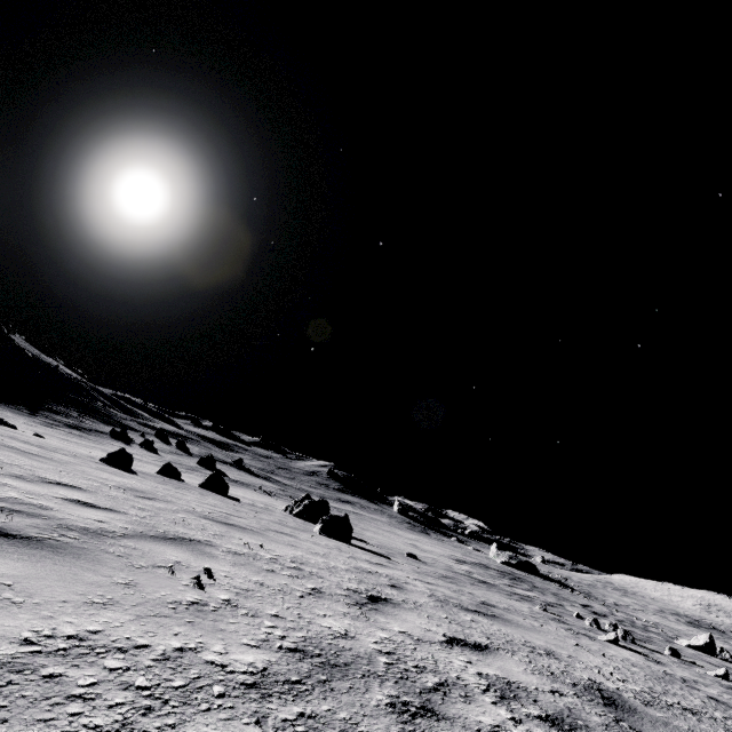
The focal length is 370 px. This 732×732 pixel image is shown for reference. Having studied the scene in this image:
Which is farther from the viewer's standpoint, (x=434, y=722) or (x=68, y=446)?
(x=68, y=446)

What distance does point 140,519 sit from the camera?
13.4 feet

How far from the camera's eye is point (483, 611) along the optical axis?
5.61 m

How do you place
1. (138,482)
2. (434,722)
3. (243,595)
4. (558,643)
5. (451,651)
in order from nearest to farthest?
(434,722)
(243,595)
(451,651)
(558,643)
(138,482)

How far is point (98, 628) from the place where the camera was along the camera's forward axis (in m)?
1.57

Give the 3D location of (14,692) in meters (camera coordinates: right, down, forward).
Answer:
(-1.03, 0.96, 1.07)

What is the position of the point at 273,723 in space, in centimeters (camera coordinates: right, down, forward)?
(-33, 129, 132)

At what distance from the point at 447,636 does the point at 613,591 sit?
8762cm

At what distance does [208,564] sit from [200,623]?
4.47 ft

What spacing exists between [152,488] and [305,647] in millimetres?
6979

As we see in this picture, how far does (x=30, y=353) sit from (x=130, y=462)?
5466cm

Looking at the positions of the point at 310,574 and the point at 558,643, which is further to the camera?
the point at 558,643

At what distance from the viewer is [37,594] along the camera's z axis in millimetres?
1692

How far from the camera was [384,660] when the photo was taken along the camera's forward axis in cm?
227

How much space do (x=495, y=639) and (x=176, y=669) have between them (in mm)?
3667

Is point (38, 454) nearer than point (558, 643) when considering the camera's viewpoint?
No

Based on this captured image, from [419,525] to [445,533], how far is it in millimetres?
6719

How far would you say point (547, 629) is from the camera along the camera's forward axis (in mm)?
5953

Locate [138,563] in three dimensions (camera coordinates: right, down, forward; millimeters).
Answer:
(-1611, 1400, 2598)

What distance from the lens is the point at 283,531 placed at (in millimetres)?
7910

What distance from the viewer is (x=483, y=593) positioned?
9156mm

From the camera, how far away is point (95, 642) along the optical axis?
1.46 metres

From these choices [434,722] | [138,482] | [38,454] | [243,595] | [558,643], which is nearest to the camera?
[434,722]
